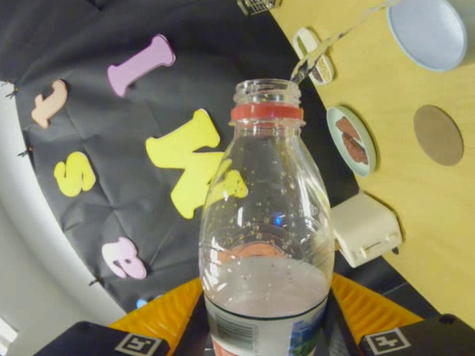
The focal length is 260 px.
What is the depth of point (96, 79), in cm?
83.8
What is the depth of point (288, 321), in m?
0.09
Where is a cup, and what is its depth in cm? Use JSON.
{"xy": [441, 45], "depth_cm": 12.8}
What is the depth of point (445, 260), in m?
0.44
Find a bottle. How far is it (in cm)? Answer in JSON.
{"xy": [267, 237], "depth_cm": 9.2}
